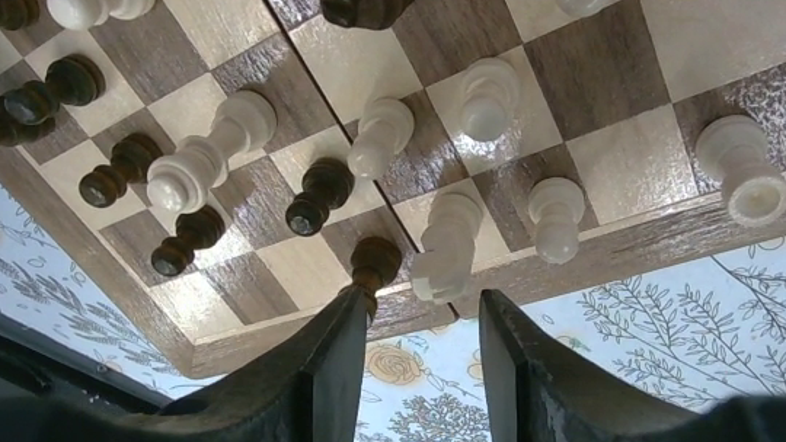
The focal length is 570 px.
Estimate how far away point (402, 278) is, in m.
0.20
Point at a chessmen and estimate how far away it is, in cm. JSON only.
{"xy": [74, 83], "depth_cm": 17.3}
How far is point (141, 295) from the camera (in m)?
0.24
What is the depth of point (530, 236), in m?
0.18
